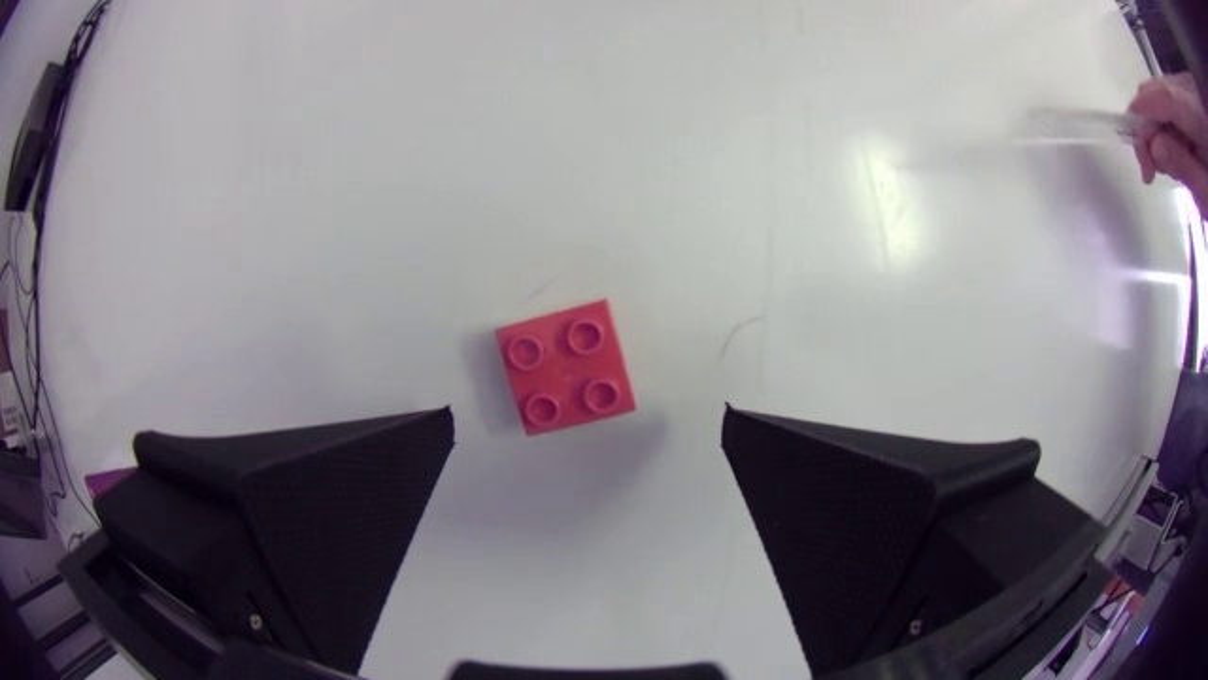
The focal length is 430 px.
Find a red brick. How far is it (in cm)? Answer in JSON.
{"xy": [565, 369], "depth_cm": 11.6}
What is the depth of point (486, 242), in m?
0.13
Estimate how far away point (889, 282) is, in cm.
12.7
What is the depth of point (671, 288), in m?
0.13
